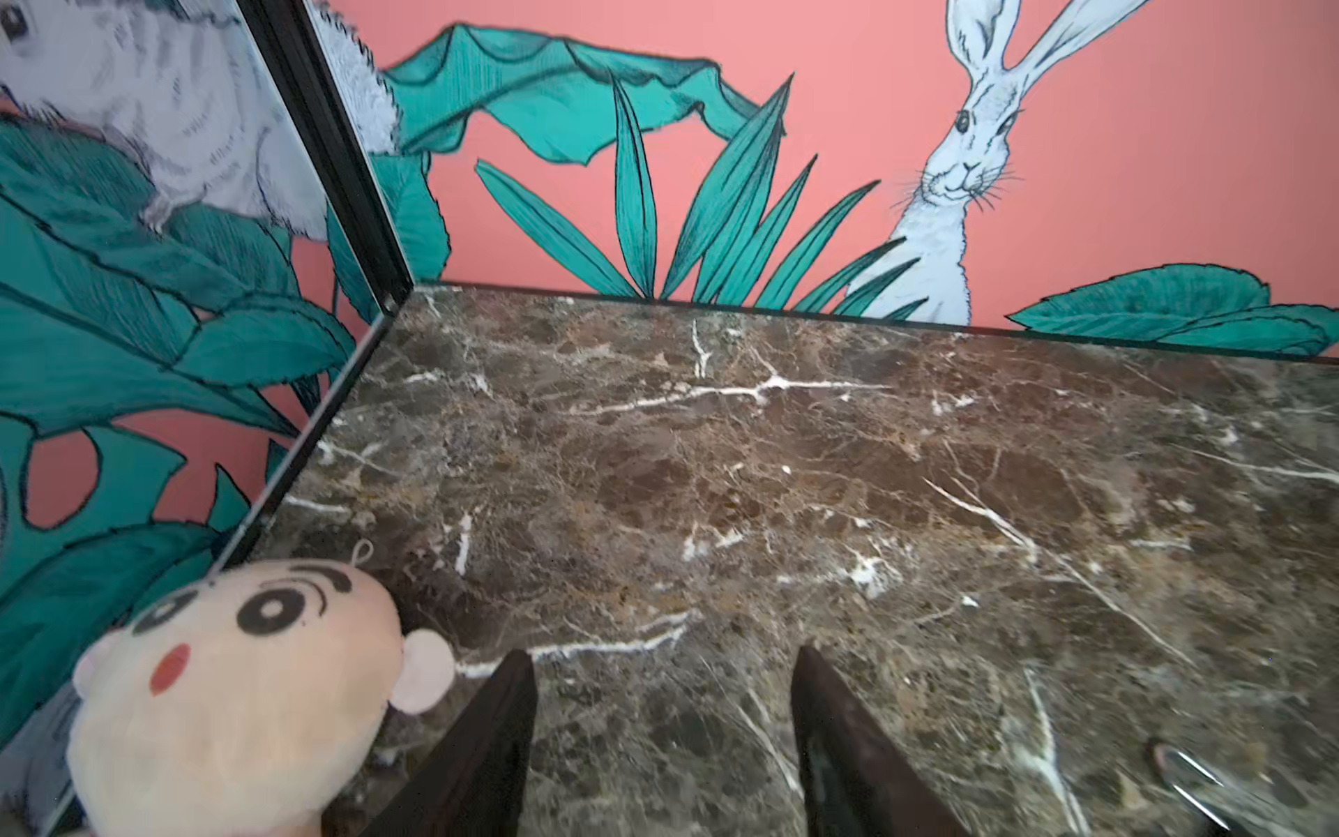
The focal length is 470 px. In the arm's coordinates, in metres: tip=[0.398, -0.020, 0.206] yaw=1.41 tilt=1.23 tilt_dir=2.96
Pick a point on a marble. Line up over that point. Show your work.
Marble: at (1039, 527)
Going straight down, the gripper lands at: (635, 801)
Error right in the image: about 0.286 m
Error up in the image: about 0.141 m
Image right, in the arm's axes = (cos(yaw), sin(yaw)) = (cos(1.41), sin(1.41)) = (0.160, 0.987)
Image up, in the arm's axes = (-sin(yaw), cos(yaw)) = (-0.987, 0.160)
Move = error right * image right + error up * image up = 0.286 * (0.160, 0.987) + 0.141 * (-0.987, 0.160) = (-0.093, 0.305) m
Goal = tip + move = (0.398, -0.020) + (-0.093, 0.305) = (0.305, 0.285) m
Distance to move = sqrt((-0.093)^2 + 0.305^2) = 0.319 m
Lined up before the move (within 0.02 m)? 0.319 >= 0.02, so no
